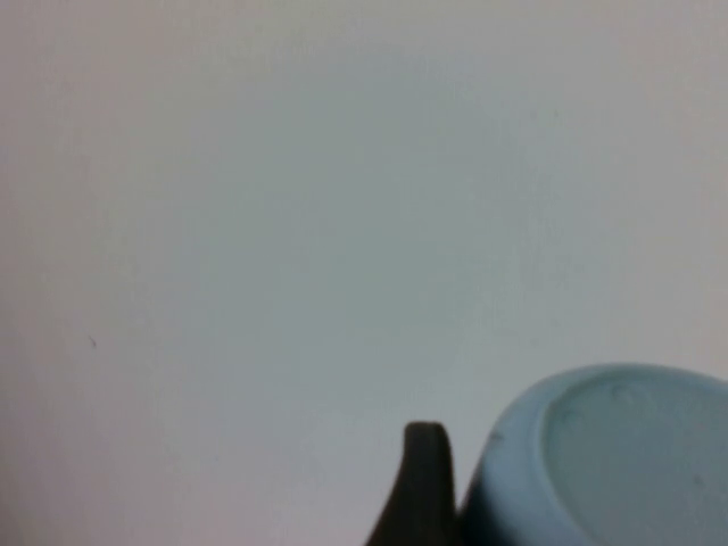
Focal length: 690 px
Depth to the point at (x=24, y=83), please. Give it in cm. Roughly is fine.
I'd say 51 centimetres.
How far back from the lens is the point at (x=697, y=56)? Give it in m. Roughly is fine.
Looks like 0.38 metres.
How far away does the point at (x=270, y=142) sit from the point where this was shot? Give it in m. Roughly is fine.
The camera is 0.46 metres from the point at (x=270, y=142).
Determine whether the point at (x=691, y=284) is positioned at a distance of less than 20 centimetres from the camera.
No.
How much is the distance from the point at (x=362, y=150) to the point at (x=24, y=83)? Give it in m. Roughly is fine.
Estimated: 0.27 metres.
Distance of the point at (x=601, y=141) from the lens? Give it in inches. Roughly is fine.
The depth is 16 inches.
